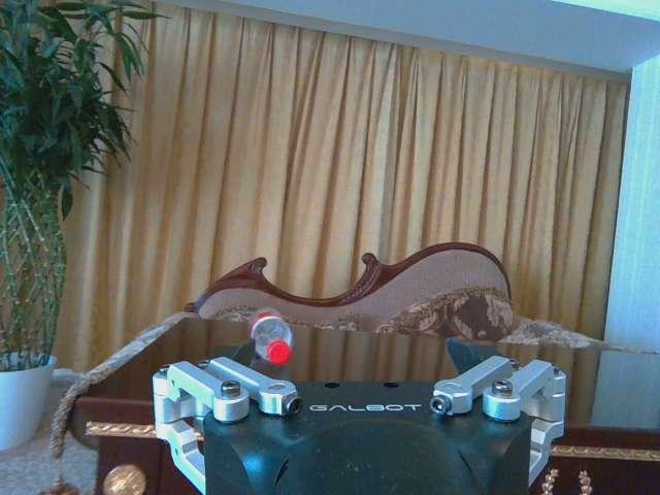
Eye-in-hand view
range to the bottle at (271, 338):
2.0 ft.
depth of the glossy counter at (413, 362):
2.3 ft.
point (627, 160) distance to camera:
7.9 ft.
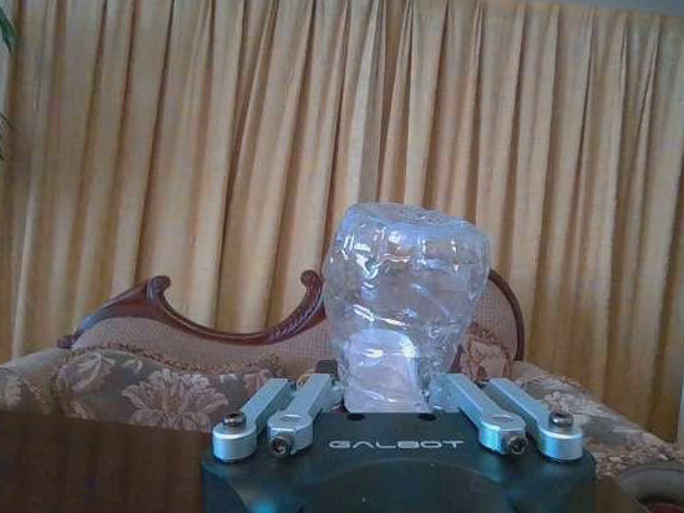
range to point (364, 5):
7.6 ft.
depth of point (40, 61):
7.7 ft.
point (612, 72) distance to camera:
7.6 ft.
